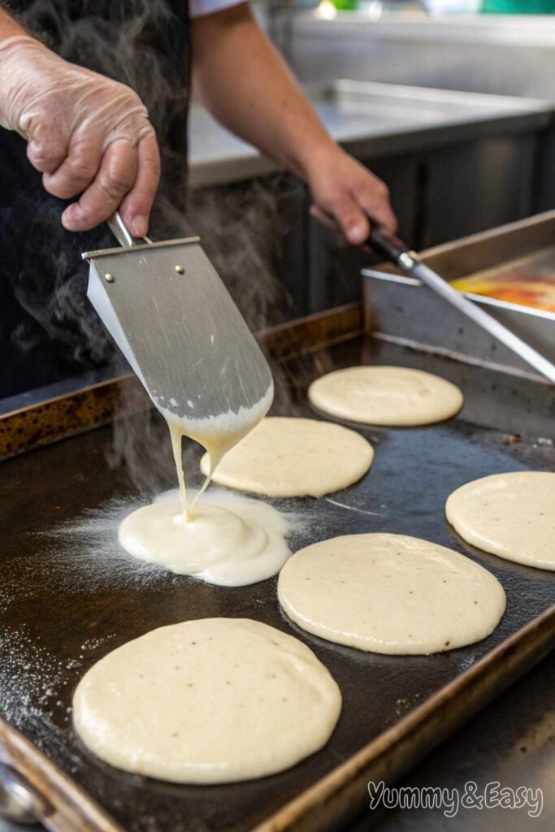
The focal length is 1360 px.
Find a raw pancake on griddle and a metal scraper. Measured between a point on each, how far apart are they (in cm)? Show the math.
Raw pancake on griddle: at (208, 703), depth ≈ 69.4 cm
Metal scraper: at (179, 331), depth ≈ 80.1 cm
Gap in the image plane ≈ 19.8 cm
Depth gap = 80.1 - 69.4 = 10.7 cm
Distance = sqrt(gap in the image plane^2 + depth gap^2) = sqrt(19.8^2 + 10.7^2) = 22.5 cm
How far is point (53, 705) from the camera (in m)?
0.701
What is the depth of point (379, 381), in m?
1.020
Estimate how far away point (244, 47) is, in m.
1.136
